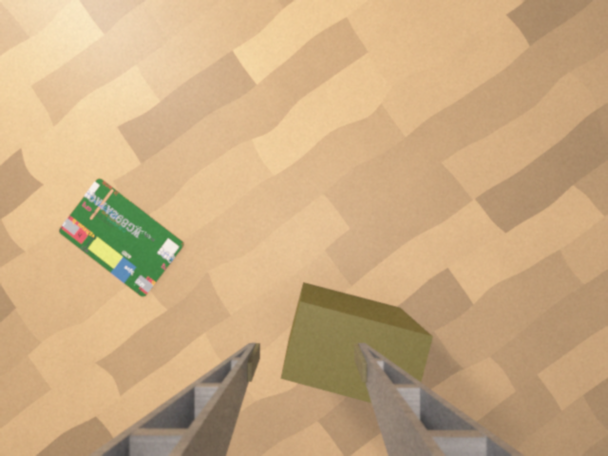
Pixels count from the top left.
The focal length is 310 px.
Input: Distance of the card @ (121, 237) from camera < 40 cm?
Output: yes
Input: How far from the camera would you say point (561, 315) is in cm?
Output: 23.7 cm
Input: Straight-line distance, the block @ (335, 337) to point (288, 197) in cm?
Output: 11.2 cm
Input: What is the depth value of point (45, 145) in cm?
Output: 24.6 cm
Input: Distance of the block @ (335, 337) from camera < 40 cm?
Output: yes
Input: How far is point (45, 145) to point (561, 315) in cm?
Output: 42.0 cm
